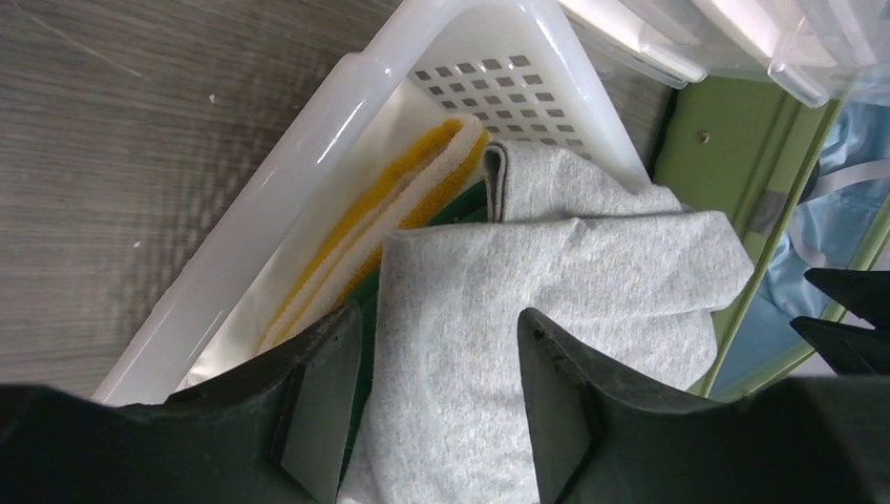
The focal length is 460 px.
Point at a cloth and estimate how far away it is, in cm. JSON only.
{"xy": [421, 181], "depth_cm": 19.4}
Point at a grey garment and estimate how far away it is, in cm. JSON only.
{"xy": [629, 273], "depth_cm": 20.2}
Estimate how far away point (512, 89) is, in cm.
19.1
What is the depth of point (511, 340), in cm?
19.0
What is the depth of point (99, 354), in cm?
20.8
